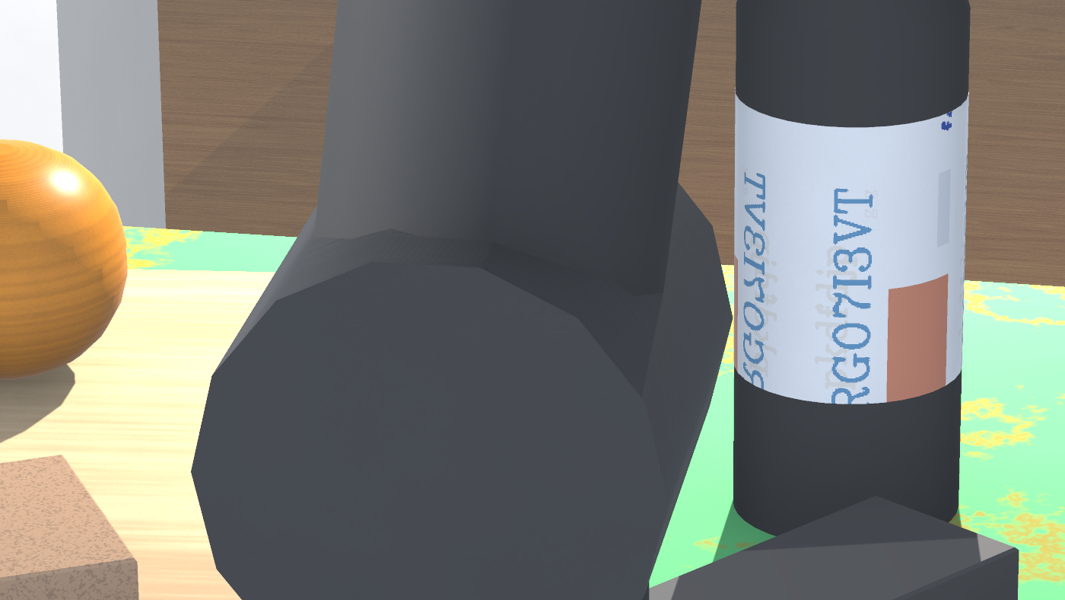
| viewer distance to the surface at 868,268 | 4.0 feet |
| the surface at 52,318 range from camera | 4.4 feet |
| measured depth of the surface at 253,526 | 3.2 feet |
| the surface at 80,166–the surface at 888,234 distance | 0.9 feet |
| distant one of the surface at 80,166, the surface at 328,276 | the surface at 80,166 |
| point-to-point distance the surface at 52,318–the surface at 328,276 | 1.3 feet |
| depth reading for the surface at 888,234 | 4.0 feet |
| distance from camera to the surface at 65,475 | 4.1 feet |
